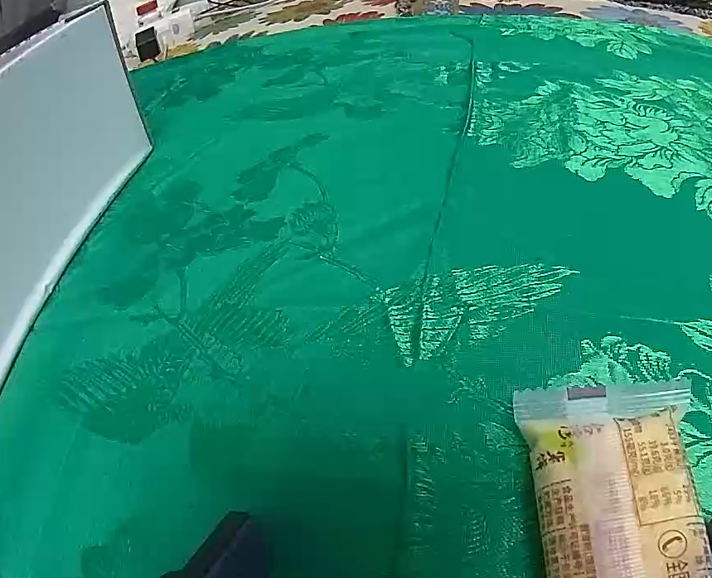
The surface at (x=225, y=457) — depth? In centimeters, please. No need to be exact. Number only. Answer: 13
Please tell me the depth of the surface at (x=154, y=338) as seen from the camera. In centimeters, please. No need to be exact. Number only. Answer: 17
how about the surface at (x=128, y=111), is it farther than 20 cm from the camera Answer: yes
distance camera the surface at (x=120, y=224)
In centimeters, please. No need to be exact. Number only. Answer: 23
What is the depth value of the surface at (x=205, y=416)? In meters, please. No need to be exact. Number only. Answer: 0.14
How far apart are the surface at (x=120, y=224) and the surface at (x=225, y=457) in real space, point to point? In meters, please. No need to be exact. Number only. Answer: 0.15
